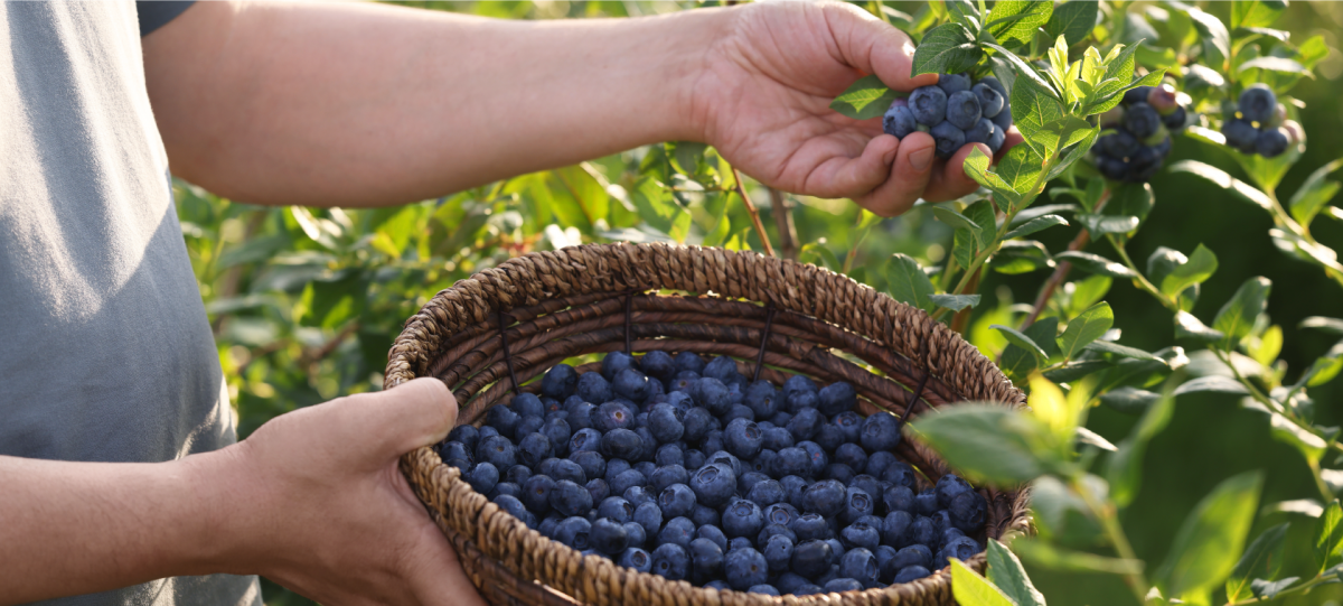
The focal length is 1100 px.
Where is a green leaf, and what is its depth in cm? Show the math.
Position in the image: (992, 443)
Opposite edges: (912, 423), (1066, 463)
Apparent size = sqrt((1066 - 912)^2 + (463 - 423)^2) = 159 px
Actual size: about 5.5 cm
Distance from the camera = focal length * actual size / apparent size = 1100 * 5.5 / 159 = 38.1 cm
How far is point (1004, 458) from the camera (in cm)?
37.9
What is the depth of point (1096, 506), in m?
0.384
